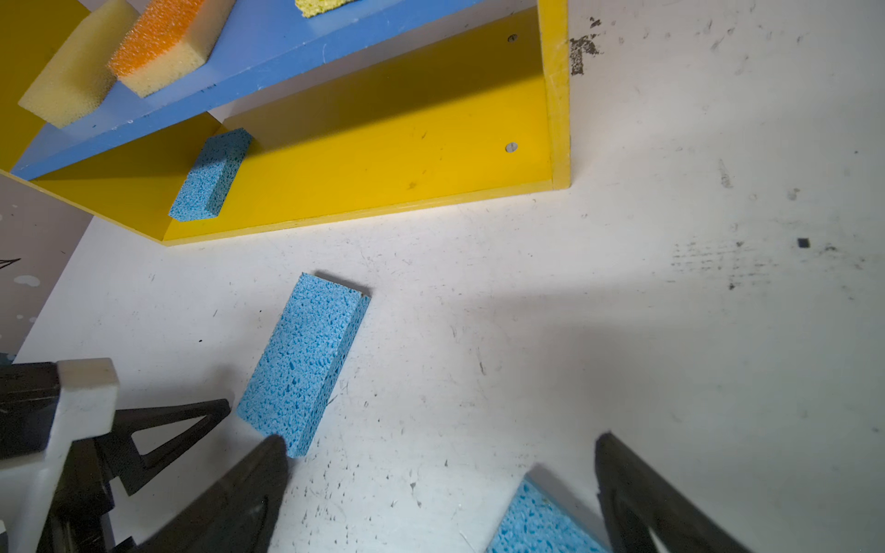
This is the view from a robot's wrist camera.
Question: How much lateral travel brings the tool tip in line with the light-blue sponge seen at (539, 526)? A rough figure will do.
Answer: right: 5cm

Question: What is the forward (approach-axis) distance from the jaw tips to the blue sponge seen at (290, 386)? A rough figure will do.
Answer: 12cm

Question: From the jaws, how far left or right is the blue sponge seen at (290, 386)? A rough figure will do.
Answer: left: 12cm

